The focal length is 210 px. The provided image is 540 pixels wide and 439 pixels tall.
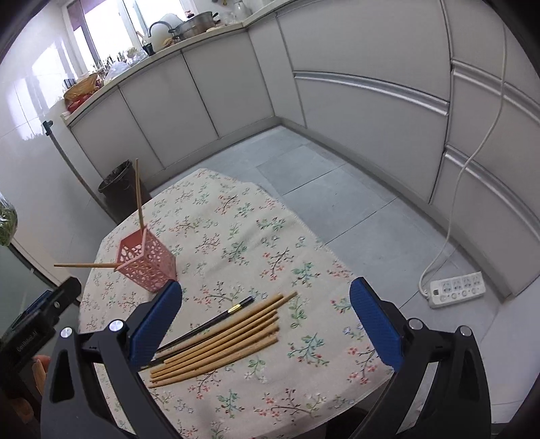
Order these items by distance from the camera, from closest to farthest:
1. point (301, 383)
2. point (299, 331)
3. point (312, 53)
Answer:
1. point (301, 383)
2. point (299, 331)
3. point (312, 53)

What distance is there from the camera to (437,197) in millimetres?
452

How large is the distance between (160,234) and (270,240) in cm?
27.8

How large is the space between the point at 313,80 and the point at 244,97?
56.9 cm

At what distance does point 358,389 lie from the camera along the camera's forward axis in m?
0.170

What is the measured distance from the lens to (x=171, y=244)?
0.426m

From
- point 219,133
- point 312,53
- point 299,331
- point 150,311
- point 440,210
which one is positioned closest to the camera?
point 150,311

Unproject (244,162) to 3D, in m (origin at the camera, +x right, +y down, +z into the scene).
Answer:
(-0.119, -0.337, 1.117)

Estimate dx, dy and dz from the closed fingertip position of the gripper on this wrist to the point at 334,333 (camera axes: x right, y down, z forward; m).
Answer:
(0.085, 0.104, 0.099)

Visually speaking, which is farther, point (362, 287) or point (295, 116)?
point (295, 116)

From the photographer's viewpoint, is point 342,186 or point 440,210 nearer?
point 440,210

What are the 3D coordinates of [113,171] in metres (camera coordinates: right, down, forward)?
(-0.948, -0.321, 1.007)

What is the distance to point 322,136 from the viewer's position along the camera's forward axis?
96.3 centimetres

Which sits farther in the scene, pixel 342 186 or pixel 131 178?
pixel 131 178

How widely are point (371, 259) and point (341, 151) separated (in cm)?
56.4

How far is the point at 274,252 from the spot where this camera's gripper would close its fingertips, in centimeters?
21.4

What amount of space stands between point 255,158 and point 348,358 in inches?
41.93

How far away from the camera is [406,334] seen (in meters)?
0.059

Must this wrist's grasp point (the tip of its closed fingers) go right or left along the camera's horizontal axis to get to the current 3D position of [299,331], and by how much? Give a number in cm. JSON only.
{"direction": "right", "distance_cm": 4.2}

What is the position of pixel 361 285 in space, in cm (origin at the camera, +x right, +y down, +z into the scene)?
(4.9, 3.2, 9.5)

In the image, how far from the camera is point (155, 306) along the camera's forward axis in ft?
0.261

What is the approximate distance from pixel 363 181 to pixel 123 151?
1.321 metres

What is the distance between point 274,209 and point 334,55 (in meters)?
0.595

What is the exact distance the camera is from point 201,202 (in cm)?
48.1

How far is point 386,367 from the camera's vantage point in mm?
176

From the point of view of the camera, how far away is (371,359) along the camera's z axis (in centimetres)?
18.9

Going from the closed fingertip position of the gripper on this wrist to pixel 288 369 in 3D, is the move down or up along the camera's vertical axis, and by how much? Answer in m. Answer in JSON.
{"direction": "down", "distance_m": 0.146}
